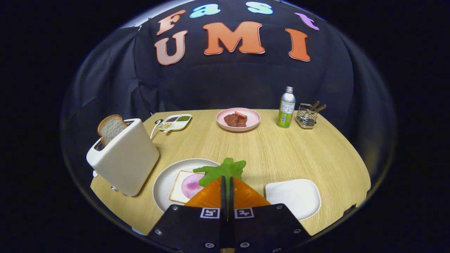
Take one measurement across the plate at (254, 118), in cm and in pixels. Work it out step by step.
Real span ≈ 20.7 cm
Edges: (216, 119), (259, 119)
Span in the image = 259 - 216 = 43 px
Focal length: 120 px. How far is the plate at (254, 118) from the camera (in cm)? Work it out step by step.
Depth = focal length × real span / span in the image = 120 × 20.7 / 43 = 57.8 cm
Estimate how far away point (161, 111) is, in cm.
93.6
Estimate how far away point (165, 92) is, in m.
0.792
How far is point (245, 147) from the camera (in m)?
0.382
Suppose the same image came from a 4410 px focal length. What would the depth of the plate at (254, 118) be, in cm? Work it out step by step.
Depth = focal length × real span / span in the image = 4410 × 20.7 / 43 = 2123.0 cm
